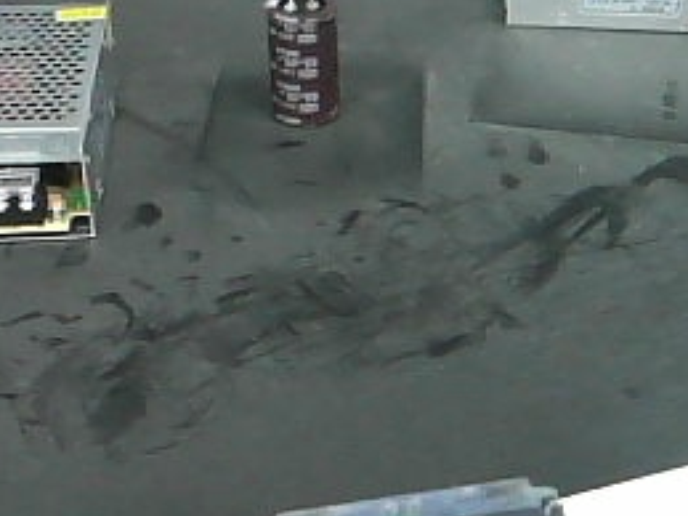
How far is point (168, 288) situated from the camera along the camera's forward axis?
482mm

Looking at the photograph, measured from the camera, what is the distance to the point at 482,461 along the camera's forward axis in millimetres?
408

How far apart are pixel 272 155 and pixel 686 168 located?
0.569ft

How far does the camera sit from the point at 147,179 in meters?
0.543

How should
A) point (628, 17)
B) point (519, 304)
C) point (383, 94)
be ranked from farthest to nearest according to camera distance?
point (628, 17) > point (383, 94) > point (519, 304)

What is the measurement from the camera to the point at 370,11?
0.667m

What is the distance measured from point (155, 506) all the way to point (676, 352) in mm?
184

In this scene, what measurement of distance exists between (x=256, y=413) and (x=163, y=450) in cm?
3.3

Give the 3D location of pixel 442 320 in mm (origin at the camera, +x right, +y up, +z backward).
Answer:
(35, -22, -465)

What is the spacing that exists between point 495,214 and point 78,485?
20.2 centimetres

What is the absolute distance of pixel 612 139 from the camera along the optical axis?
56.4 centimetres

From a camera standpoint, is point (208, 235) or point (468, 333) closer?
point (468, 333)

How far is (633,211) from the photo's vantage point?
519 mm

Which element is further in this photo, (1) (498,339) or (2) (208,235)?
(2) (208,235)

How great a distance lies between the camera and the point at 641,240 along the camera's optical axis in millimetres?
501

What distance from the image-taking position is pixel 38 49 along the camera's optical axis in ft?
1.814

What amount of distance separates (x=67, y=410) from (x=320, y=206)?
0.466 feet

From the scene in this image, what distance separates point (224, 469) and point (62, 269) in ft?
0.408

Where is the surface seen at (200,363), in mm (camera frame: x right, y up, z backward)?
(-48, -36, -448)

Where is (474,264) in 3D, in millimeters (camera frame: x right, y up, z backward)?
(49, -3, -492)

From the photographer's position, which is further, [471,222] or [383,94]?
[383,94]

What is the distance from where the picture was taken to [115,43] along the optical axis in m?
0.643

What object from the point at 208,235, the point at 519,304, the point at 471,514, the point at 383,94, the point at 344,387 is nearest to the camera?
the point at 471,514
